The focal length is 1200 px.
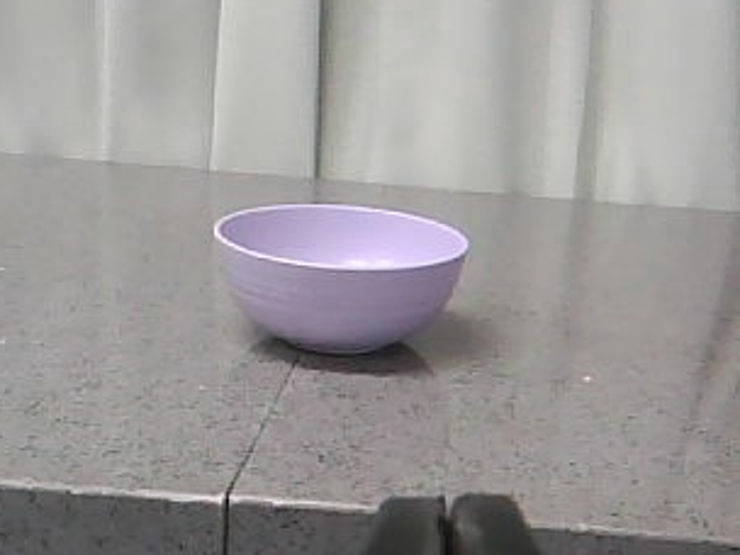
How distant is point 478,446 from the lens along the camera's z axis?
53.3 cm

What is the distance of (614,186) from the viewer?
108.6 cm

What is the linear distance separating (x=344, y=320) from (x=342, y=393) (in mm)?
37

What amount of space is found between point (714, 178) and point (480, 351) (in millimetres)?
491

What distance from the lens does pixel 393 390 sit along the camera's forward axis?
59.4 centimetres

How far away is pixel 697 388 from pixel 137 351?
0.943 ft

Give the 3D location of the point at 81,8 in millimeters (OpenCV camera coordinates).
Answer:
(-252, -237, 1099)

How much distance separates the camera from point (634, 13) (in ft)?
3.435

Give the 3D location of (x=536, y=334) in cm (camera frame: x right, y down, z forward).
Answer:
(9.5, 3.3, 69.1)

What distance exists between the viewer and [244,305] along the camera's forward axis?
62.2 centimetres

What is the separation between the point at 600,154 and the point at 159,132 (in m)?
0.396

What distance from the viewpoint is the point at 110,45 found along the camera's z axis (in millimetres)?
1083

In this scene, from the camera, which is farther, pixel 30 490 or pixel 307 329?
pixel 307 329

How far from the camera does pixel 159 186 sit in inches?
40.17

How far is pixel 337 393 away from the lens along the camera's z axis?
0.586 metres

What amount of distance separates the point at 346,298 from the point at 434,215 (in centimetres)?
40.3

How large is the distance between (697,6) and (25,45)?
587 mm

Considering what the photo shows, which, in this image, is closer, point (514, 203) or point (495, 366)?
point (495, 366)

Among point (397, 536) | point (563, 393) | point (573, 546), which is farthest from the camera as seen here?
point (563, 393)

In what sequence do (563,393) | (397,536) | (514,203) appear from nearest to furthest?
(397,536)
(563,393)
(514,203)

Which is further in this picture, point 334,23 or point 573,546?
point 334,23

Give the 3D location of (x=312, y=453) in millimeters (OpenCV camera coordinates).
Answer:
(-24, 75, 517)

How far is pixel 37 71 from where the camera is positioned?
43.71 inches
